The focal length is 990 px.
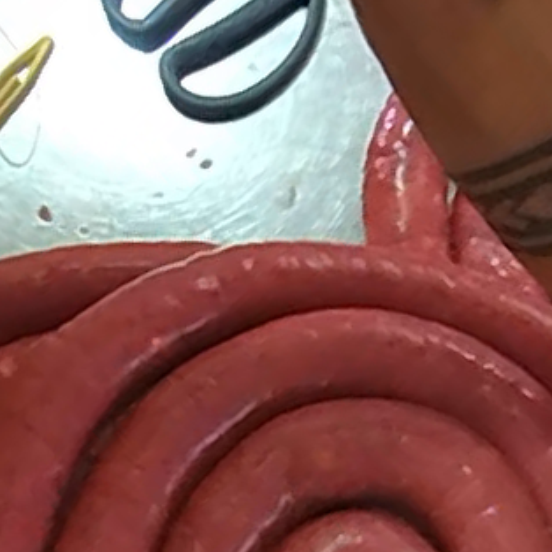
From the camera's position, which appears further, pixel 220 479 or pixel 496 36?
pixel 220 479

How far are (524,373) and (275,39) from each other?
0.723ft

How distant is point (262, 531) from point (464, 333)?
4.40 inches

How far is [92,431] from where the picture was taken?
34.7 cm

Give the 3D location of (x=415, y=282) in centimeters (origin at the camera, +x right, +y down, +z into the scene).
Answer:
(5.6, 0.3, 39.6)

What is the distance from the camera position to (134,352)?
36.2cm

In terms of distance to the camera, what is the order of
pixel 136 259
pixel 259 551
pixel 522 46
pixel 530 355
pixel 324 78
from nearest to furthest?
pixel 522 46
pixel 259 551
pixel 530 355
pixel 136 259
pixel 324 78

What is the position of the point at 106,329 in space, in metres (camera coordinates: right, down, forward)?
(-0.063, 0.020, 0.364)

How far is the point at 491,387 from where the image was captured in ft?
1.20

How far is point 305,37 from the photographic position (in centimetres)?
50.1

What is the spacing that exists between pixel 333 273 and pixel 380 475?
0.09 metres

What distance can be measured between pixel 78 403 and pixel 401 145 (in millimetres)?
195

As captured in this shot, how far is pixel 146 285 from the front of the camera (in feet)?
1.24

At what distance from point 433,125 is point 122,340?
14.1cm

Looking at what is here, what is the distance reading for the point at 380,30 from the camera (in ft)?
0.94

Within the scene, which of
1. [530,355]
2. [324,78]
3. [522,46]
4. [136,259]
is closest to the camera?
[522,46]

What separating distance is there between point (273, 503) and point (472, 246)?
16.0cm

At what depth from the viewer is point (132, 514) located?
1.097 ft

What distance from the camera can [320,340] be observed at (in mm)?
372

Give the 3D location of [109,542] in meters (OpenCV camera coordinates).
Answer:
(-0.056, 0.090, 0.328)

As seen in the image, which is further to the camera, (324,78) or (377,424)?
(324,78)

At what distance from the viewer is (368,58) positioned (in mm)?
498

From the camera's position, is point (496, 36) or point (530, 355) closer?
point (496, 36)
